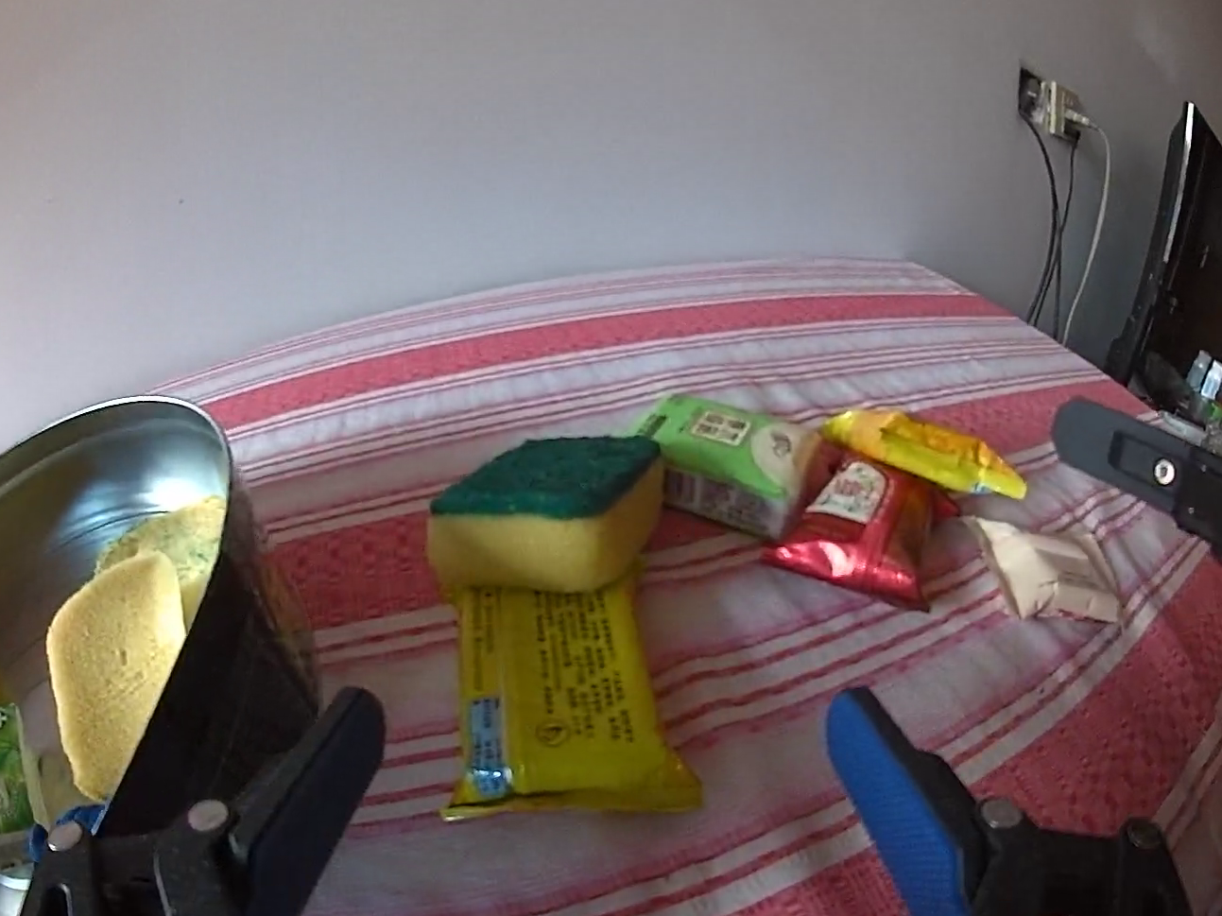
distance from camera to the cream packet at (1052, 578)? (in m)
The camera is 0.15 meters from the cream packet at (1052, 578).
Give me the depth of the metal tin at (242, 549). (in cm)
11 centimeters.
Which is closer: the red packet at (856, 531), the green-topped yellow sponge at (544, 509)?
Going with the green-topped yellow sponge.
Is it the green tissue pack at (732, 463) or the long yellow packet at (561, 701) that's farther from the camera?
The green tissue pack is further away.
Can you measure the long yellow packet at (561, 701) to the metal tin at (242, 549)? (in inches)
That's roughly 3 inches.
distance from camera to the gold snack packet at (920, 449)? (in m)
That's 0.17 meters.
